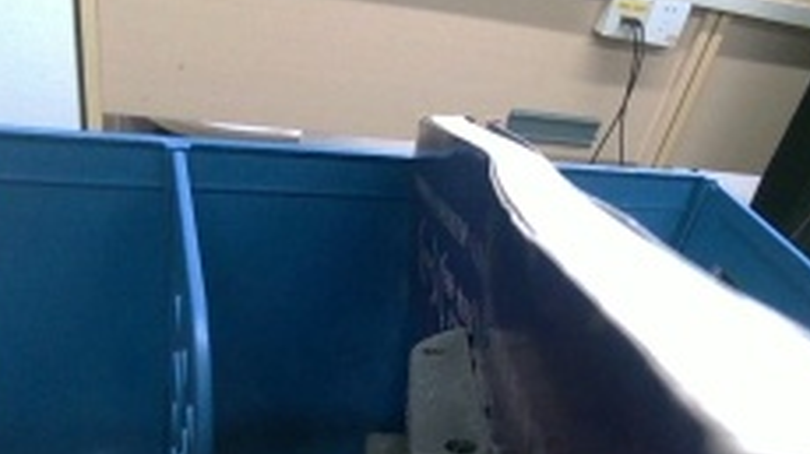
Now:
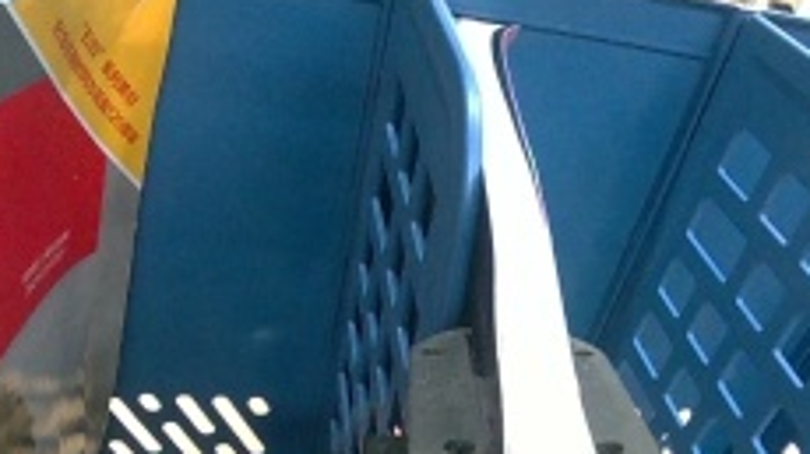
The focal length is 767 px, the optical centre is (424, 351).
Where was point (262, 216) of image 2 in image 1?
[82, 361]
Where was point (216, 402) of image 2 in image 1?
out of view
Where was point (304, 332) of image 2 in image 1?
[139, 448]
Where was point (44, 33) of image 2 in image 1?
out of view
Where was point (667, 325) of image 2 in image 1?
hidden
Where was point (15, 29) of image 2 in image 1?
out of view
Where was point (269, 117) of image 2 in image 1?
[75, 285]
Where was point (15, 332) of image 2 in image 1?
out of view
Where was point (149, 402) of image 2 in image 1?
out of view
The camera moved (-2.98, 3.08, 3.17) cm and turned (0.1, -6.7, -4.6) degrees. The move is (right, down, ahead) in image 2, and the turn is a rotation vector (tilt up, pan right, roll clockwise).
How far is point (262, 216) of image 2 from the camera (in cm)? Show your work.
Match in image 1: (82, 361)
Lens distortion: small
Without the rotation = (82, 361) rotated by (-0.1, 6.7, 4.6) degrees = (185, 339)
Parallax in y = 339 - 216 = 123 px
Pixels from centre = 339 - 351 = -12 px
Depth = (focal length × move down - pixels from centre × move ahead) / parallax = (767 × 3.08 - (-12) × 3.17) / 123 = (2362.36 - (-38.04)) / 123 = 2400.4 / 123 = 19.5 cm
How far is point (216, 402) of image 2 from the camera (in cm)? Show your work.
Match in image 1: out of view, so can't triangulate
Estimated depth ≈ 23.5 cm
